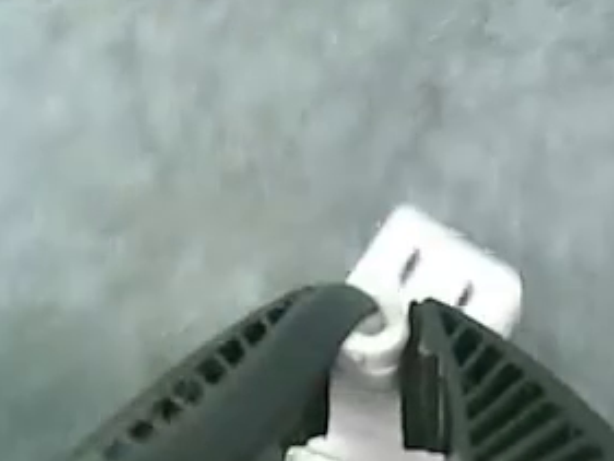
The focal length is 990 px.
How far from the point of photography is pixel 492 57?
224 mm

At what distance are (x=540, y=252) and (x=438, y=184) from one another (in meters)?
0.027

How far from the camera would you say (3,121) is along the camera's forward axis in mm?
245

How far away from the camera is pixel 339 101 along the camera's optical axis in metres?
0.228

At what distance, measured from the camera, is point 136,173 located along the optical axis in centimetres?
23.4

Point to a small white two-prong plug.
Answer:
(352, 440)

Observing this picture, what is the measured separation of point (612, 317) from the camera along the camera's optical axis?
0.662ft

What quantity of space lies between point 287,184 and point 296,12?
0.146 feet

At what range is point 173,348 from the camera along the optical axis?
219mm

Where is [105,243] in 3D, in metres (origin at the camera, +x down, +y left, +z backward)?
(0.003, 0.045, -0.230)

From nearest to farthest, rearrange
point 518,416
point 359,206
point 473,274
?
point 518,416 → point 473,274 → point 359,206

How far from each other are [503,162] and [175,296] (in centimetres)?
7.8

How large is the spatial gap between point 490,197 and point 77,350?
0.096m

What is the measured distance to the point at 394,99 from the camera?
8.88 inches

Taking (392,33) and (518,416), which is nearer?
(518,416)

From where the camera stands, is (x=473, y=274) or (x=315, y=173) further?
(x=315, y=173)

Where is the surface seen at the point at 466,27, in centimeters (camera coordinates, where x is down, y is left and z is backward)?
(-4.8, -3.7, -22.7)

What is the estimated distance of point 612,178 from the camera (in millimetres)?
210
